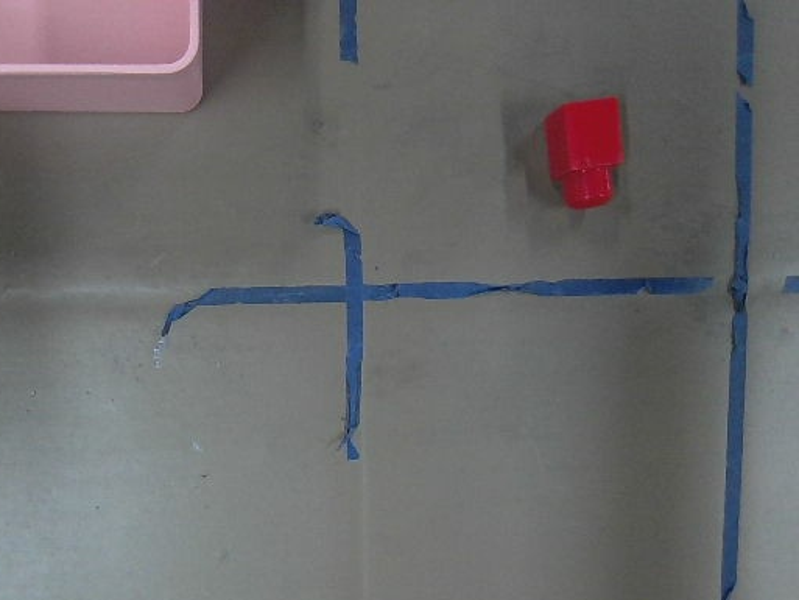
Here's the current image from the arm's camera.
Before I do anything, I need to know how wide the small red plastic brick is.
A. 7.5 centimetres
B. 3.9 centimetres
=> B
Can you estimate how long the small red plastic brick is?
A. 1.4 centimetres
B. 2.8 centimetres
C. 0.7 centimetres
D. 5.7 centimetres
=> D
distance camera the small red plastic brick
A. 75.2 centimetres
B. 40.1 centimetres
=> B
